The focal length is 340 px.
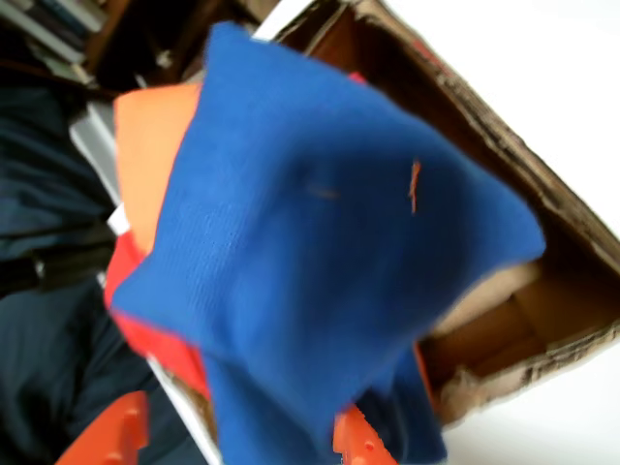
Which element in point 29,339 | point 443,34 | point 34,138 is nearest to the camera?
point 443,34

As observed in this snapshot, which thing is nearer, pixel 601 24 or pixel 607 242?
pixel 607 242

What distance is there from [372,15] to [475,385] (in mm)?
132

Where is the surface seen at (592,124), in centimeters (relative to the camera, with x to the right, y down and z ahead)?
(13.4, -5.3, 15.7)

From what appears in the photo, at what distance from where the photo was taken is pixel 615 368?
173 mm

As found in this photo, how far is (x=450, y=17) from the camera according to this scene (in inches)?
6.66

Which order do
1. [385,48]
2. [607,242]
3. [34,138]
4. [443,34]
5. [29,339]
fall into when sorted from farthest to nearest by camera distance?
1. [34,138]
2. [29,339]
3. [443,34]
4. [385,48]
5. [607,242]

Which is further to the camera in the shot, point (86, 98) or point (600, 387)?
point (86, 98)

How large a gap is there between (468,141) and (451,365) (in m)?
0.092

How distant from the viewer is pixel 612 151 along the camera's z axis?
0.156m

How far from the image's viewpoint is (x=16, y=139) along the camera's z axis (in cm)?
51.9

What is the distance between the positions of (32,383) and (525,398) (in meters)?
0.454

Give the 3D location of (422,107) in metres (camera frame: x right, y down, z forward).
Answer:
(0.051, -0.058, 0.150)

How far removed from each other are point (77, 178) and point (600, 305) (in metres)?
0.655

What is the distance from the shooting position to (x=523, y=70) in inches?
6.42

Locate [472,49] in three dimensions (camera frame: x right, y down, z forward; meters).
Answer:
(0.082, -0.094, 0.169)

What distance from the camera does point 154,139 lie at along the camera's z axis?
0.110m

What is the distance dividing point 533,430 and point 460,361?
0.118 m

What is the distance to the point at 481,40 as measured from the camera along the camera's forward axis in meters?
0.167

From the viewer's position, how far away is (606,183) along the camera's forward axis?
6.29 inches

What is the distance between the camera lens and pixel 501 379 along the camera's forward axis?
0.356ft

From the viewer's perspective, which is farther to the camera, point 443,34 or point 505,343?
point 443,34

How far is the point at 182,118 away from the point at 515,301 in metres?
0.156
